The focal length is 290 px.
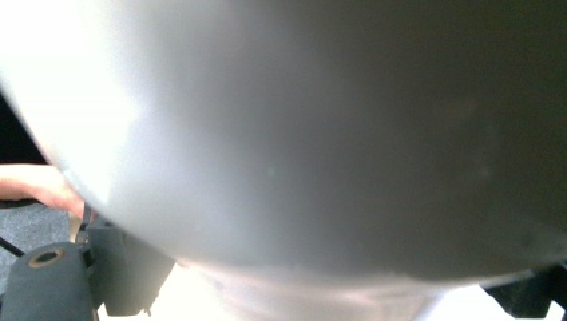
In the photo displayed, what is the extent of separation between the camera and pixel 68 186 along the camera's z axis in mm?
360

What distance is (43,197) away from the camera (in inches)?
14.17

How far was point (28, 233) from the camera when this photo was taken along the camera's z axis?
1.335 metres

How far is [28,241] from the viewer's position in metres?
1.296
